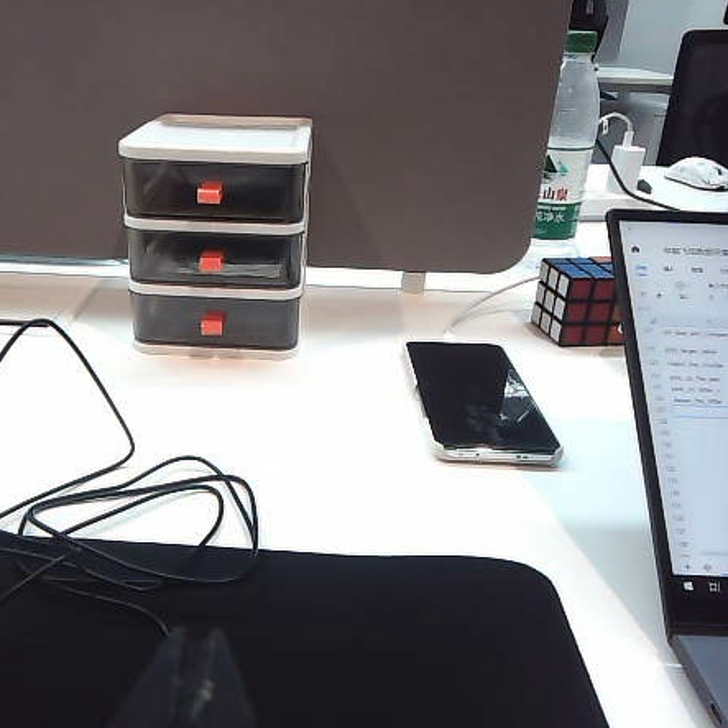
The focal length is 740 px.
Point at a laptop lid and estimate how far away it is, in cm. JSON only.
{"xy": [699, 275], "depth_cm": 37.7}
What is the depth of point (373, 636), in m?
0.32
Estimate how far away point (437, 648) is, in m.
0.31
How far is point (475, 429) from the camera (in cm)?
47.0
